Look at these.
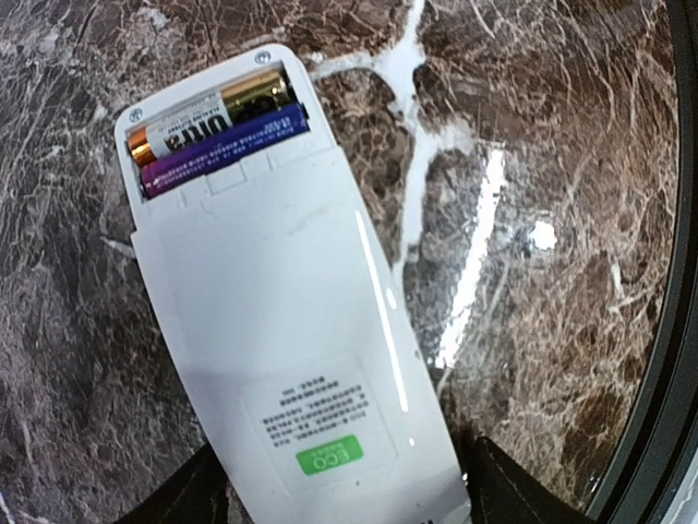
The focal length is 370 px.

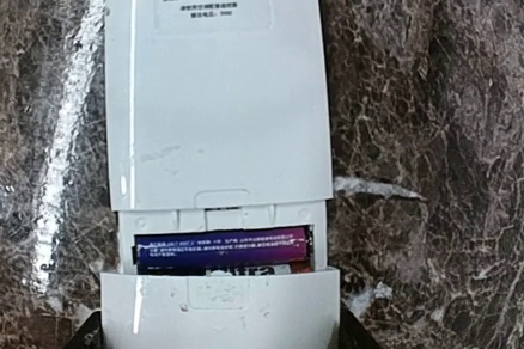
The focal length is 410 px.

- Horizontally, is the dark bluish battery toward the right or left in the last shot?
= left
